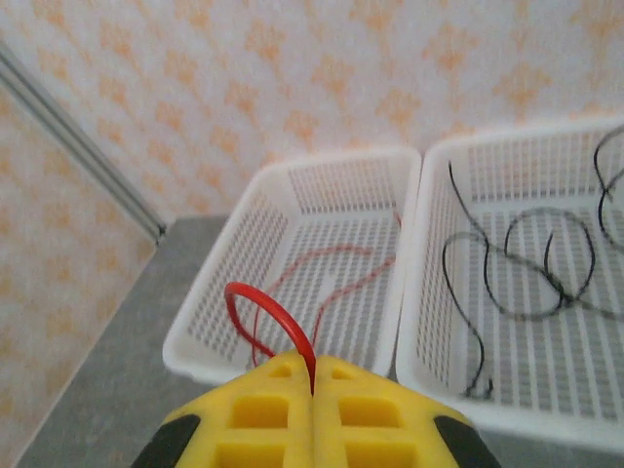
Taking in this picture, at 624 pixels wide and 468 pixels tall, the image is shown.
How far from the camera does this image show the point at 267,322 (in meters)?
0.527

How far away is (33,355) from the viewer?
625 millimetres

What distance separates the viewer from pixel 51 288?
2.144ft

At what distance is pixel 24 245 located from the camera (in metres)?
0.621

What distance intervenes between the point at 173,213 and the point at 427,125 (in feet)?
1.830

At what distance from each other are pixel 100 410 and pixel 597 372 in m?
0.610

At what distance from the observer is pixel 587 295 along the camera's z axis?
39.8 cm

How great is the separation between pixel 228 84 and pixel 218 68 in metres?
0.024

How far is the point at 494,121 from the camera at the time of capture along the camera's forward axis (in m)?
0.473

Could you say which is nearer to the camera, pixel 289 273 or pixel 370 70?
pixel 370 70

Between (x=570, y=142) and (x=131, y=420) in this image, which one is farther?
(x=131, y=420)

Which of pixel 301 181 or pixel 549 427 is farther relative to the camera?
pixel 301 181

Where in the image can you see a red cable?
[270, 309]

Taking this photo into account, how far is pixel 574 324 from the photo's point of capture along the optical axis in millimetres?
384

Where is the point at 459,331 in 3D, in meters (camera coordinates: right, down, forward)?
(0.157, 0.111, 0.416)

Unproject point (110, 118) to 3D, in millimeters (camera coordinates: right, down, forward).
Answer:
(-351, -192, 647)

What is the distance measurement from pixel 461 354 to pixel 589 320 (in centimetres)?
13.0

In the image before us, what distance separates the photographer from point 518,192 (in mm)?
503
